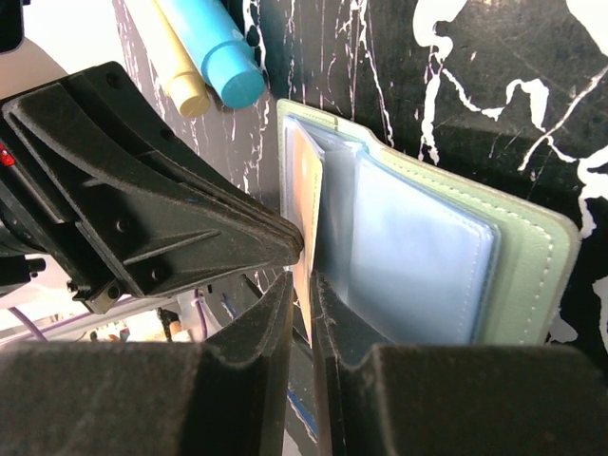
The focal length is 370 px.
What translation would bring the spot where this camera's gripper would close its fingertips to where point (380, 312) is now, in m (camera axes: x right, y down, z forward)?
(0.027, 0.007, -0.024)

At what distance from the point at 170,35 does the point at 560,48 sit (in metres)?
0.272

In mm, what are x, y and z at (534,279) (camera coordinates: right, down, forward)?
(48, 10, 76)

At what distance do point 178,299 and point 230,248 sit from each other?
74.0cm

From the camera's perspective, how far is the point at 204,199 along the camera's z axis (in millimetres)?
157

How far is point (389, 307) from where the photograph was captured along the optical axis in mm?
120

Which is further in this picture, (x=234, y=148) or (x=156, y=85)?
(x=156, y=85)

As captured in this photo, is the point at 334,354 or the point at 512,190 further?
the point at 512,190

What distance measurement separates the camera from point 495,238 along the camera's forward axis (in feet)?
0.269

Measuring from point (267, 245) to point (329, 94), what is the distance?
0.226 feet

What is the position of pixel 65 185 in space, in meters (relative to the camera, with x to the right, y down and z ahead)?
(-0.095, -0.018, 0.147)

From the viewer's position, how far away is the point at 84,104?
0.153 meters

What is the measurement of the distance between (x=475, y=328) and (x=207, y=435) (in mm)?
71

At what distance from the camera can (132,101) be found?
0.544ft

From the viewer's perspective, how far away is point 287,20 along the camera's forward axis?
170 millimetres

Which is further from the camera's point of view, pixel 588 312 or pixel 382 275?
pixel 382 275

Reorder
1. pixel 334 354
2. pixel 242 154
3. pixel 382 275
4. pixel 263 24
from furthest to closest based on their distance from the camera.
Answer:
pixel 242 154 > pixel 263 24 > pixel 382 275 > pixel 334 354

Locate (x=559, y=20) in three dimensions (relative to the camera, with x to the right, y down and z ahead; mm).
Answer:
(55, -45, 79)

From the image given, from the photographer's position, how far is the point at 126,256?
0.168 m

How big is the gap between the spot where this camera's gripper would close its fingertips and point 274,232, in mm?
24

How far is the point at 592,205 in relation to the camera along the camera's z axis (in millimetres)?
82

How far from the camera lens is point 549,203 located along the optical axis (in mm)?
90

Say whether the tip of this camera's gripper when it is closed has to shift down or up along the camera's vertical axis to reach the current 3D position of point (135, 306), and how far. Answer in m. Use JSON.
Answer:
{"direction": "down", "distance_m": 0.147}

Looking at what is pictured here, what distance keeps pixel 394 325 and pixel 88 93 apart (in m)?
0.151

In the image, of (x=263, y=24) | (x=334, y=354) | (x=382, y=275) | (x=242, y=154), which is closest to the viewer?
(x=334, y=354)

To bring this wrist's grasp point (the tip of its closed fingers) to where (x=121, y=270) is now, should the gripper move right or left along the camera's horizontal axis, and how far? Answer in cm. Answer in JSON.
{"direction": "left", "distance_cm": 8.4}

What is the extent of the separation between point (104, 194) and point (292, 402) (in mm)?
227
